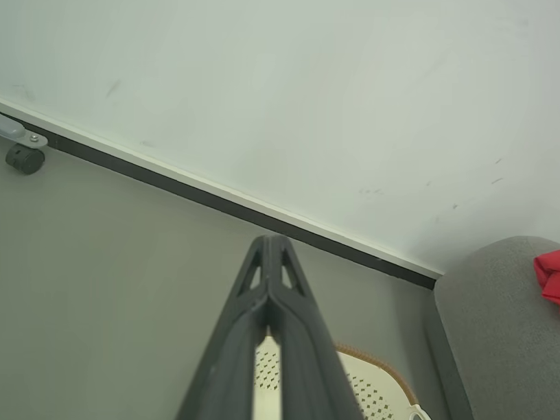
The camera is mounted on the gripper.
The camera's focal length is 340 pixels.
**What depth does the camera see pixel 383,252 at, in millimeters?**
840 mm

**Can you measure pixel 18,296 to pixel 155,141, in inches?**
15.1 in

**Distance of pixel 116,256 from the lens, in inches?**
23.3 in

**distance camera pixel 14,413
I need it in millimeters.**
370 mm

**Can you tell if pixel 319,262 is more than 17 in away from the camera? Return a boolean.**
true

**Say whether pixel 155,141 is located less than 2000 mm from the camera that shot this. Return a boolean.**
true

